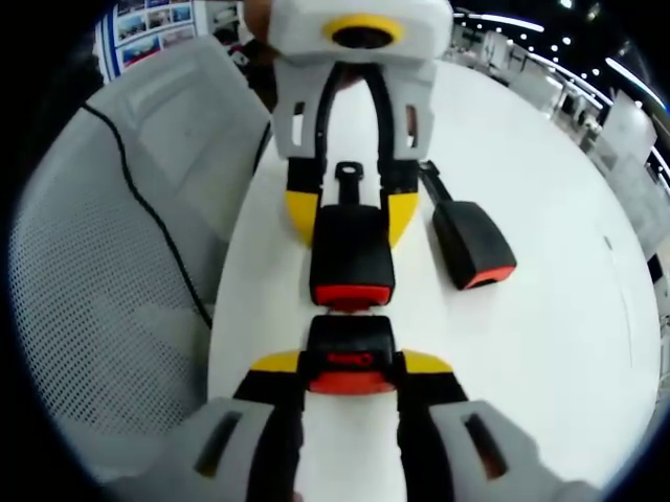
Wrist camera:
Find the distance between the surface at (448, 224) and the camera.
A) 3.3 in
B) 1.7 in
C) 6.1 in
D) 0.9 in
C) 6.1 in
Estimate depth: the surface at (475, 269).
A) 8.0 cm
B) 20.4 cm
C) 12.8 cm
C) 12.8 cm
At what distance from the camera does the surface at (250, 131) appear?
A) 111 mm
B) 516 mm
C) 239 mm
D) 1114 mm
C) 239 mm
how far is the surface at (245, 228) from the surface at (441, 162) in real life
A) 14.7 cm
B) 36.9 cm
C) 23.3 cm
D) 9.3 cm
C) 23.3 cm
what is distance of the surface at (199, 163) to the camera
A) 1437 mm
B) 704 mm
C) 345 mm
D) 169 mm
D) 169 mm
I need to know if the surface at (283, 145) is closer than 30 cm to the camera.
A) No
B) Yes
B) Yes
